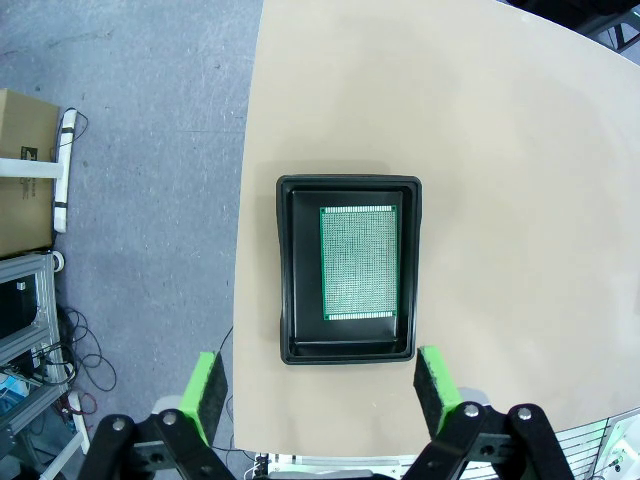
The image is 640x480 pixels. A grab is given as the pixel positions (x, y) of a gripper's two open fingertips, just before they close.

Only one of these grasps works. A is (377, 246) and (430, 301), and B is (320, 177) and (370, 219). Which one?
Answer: A

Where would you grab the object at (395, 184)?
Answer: [[351, 270], [421, 268]]

